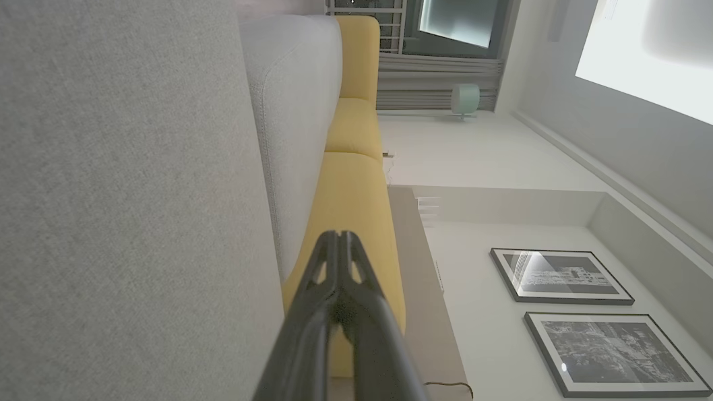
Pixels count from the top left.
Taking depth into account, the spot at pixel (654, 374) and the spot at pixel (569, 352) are 0.32 m apart.
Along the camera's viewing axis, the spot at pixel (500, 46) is 3.75 m out.
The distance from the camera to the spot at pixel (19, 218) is 0.11 m.
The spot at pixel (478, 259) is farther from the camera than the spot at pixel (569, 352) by 0.57 m.
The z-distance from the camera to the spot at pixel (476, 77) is 3.82 m.
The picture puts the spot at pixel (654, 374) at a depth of 1.33 m.
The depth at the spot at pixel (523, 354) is 1.41 m.
